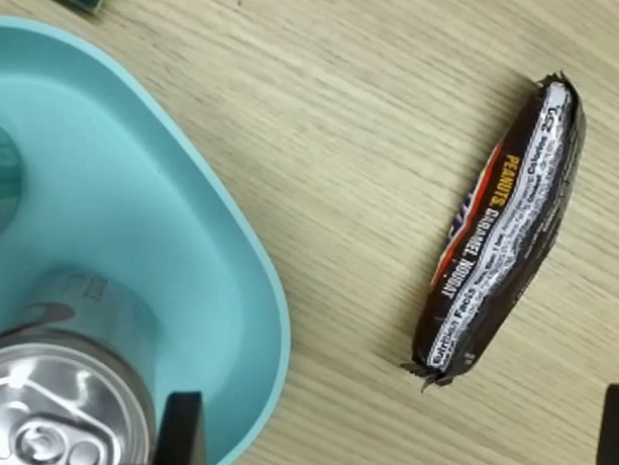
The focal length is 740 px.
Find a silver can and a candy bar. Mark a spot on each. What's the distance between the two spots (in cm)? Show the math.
Silver can: pixel (45, 424), depth: about 18.5 cm
Candy bar: pixel (509, 235), depth: about 27.3 cm
Gap in the image plane: about 15.7 cm
Depth gap = 27.3 - 18.5 = 8.8 cm
Total distance = sqrt(gap in the image plane^2 + depth gap^2) = sqrt(15.7^2 + 8.8^2) = 18.0 cm
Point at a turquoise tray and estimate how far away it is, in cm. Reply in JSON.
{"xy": [207, 282], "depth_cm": 29.0}
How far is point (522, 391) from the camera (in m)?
0.319
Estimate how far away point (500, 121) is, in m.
0.288
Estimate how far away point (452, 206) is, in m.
0.294
